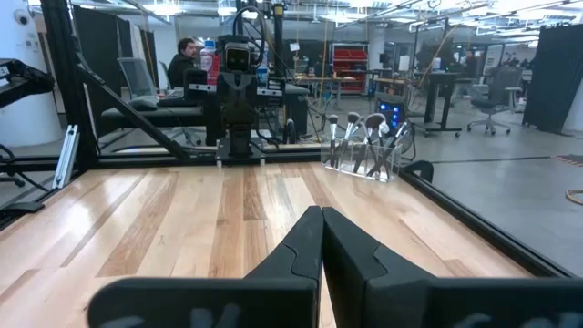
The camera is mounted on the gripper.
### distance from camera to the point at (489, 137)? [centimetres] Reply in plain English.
The point at (489, 137) lies at roughly 466 cm from the camera.

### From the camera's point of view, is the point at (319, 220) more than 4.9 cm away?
yep

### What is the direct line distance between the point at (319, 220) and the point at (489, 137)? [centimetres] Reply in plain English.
The Euclidean distance from the point at (319, 220) to the point at (489, 137) measures 556 cm.

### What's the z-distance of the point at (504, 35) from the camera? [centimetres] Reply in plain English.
The camera is separated from the point at (504, 35) by 433 cm.

